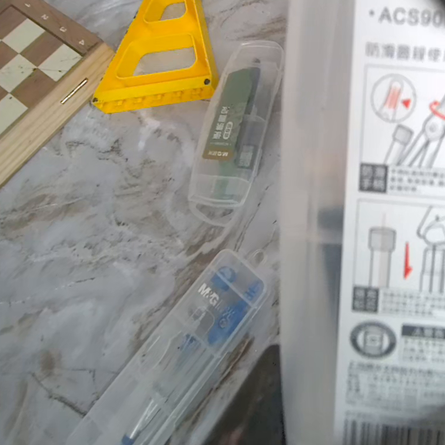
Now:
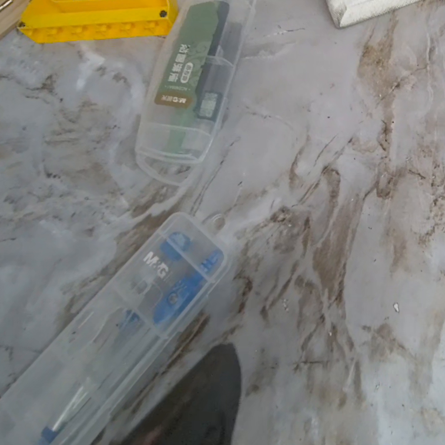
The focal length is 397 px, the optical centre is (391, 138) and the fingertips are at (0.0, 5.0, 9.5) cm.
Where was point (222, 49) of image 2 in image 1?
[256, 108]
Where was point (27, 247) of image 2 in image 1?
[104, 285]
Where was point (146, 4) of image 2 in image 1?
[193, 75]
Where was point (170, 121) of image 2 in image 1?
[215, 172]
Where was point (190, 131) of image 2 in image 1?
[231, 180]
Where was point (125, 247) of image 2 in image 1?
[182, 281]
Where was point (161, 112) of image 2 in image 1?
[208, 165]
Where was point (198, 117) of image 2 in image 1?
[238, 167]
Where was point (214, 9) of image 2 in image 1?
[248, 74]
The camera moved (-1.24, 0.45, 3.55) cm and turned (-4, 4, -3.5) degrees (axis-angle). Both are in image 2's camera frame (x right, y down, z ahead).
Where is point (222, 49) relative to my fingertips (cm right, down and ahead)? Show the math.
In image 1: (256, 108)
Lens distortion: small, but non-square pixels can throw off triangulation
Depth ≈ 24.7 cm
Right of the camera ≈ -10.6 cm
Down from the camera ≈ -5.2 cm
From the fingertips = (right, down, depth) − fingertips = (-10.6, -5.2, 24.7) − (0.0, 5.0, 9.5) = (-10.6, -10.2, 15.2) cm
Would closing now pinch that exact spot? no
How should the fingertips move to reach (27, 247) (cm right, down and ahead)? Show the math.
In image 1: (104, 285)
Lens distortion: small
Without the rotation = (104, 285) rotated by (4, -4, 3.5) degrees = (59, 242)
Parallax in x = 59 − 27 = 32 px
Pixels from centre = 59 − 391 = -332 px
Depth = (focal length × move right − pixels from centre × move ahead) ÷ parallax = (397 × (-1.24) − (-332) × 3.55) ÷ 32 = (-492.28 − (-1178.6)) ÷ 32 = 686.32 ÷ 32 = 21.4 cm
Right of the camera ≈ -19.7 cm
Down from the camera ≈ 5.5 cm
From the fingertips = (right, down, depth) − fingertips = (-19.7, 5.5, 21.4) − (0.0, 5.0, 9.5) = (-19.7, 0.5, 11.9) cm
Would closing now pinch that exact spot? no
